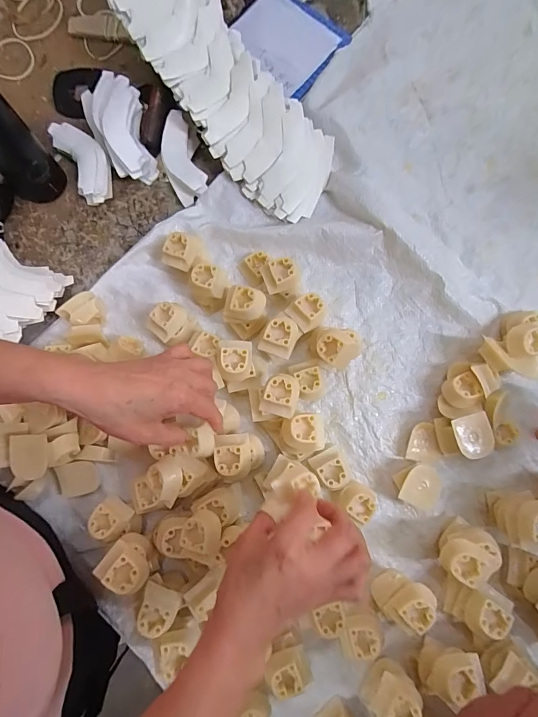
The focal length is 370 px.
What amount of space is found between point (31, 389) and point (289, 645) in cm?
35.7

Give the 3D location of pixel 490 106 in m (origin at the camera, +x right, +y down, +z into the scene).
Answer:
(0.314, -0.358, 0.523)

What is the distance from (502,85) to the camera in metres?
0.53

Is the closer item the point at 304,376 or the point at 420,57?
the point at 304,376

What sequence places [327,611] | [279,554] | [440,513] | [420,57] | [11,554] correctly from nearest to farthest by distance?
[279,554]
[11,554]
[327,611]
[440,513]
[420,57]

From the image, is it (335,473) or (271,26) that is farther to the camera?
(271,26)

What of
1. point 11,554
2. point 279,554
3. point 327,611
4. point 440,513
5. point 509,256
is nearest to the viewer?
point 279,554

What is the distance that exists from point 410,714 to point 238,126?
2.193 ft

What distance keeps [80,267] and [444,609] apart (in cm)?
60.3

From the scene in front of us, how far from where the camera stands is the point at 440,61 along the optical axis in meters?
0.53

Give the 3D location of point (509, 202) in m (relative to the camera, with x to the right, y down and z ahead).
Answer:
(0.323, -0.210, 0.495)

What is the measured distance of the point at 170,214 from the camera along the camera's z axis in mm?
490

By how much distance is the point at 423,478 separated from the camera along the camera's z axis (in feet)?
1.35

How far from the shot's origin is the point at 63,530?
1.410ft

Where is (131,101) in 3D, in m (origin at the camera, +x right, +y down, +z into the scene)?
(-0.180, -0.338, 0.483)

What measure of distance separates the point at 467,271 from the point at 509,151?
0.19m

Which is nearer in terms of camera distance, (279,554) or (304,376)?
(279,554)

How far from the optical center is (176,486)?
0.37m

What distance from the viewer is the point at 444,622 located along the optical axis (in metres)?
0.41

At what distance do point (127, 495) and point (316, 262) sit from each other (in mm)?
375

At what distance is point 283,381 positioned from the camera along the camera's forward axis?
396 mm

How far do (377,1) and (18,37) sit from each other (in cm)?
53.9

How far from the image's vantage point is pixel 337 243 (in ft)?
1.55
